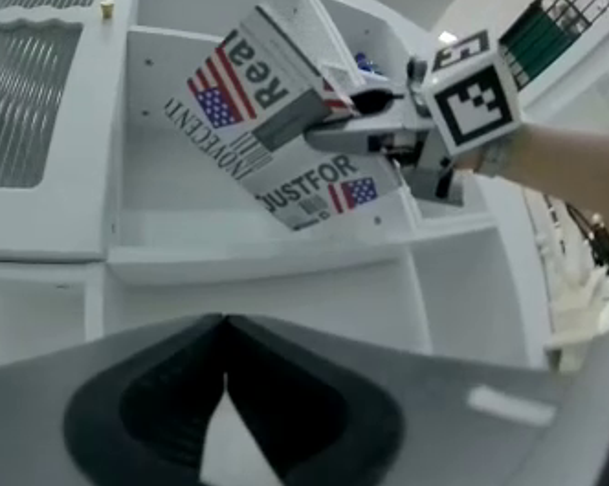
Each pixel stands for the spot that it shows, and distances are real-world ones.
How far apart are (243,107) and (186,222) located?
11.11 inches

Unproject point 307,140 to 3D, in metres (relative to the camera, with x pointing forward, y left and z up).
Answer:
(0.281, -0.006, 0.106)

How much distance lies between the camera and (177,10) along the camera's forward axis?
476mm

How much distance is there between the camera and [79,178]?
0.599 ft

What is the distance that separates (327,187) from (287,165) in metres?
0.06

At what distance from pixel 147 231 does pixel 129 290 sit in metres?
0.11

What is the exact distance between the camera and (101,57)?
213mm

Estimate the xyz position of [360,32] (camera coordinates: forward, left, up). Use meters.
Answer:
(0.710, -0.211, 0.615)

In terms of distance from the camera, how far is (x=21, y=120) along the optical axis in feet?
0.53

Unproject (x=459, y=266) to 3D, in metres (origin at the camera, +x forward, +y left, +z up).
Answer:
(0.710, -0.388, -0.069)

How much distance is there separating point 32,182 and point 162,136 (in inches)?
14.53

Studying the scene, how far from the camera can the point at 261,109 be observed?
0.27 metres

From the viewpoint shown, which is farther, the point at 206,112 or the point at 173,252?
the point at 206,112

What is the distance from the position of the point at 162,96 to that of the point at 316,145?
32.5cm

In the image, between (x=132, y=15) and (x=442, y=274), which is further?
(x=442, y=274)

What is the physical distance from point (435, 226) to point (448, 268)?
1.070 feet

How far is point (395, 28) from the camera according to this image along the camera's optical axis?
708 millimetres

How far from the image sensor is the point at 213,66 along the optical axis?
0.23 metres

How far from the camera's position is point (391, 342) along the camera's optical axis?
713 millimetres

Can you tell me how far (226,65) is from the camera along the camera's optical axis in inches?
8.94

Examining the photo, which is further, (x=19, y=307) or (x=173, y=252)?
(x=19, y=307)

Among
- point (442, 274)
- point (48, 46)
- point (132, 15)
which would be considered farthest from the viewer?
point (442, 274)

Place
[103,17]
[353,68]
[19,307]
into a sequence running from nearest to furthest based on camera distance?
[103,17]
[19,307]
[353,68]
